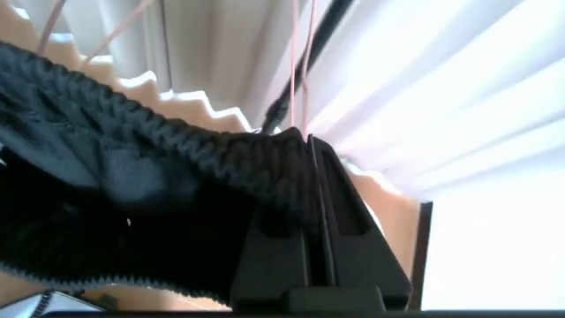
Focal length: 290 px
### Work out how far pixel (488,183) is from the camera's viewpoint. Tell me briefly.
Estimated at 114.3 cm.

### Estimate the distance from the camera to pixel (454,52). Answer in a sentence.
I'd say 71.4 cm.

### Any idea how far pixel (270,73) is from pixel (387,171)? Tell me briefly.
Approximately 77.6 cm.

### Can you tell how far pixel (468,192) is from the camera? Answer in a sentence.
The camera is 122.8 cm from pixel (468,192).

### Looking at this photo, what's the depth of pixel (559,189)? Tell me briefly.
Looks like 91.6 cm.

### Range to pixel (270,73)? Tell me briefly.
Close to 103.6 cm.

